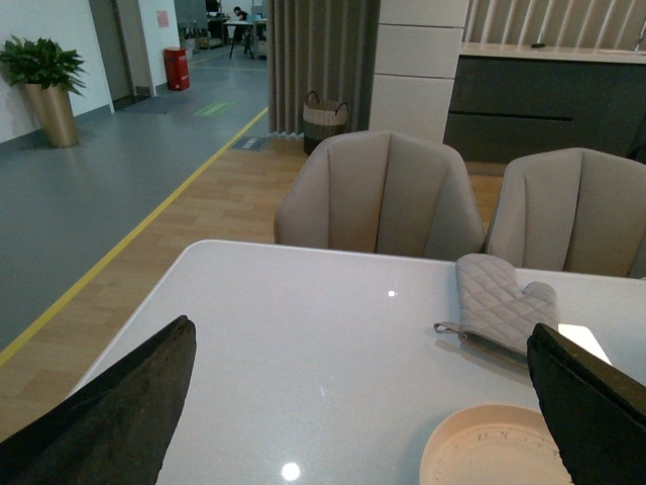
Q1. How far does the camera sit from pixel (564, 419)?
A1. It's about 8.6 cm away.

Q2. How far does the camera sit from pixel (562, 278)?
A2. It's about 74.3 cm away.

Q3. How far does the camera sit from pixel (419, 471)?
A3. It's about 42.3 cm away.

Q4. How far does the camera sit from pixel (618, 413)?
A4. It's about 7.2 cm away.

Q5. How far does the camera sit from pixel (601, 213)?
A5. It's about 86.2 cm away.

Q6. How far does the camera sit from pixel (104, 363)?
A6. It's about 54.4 cm away.

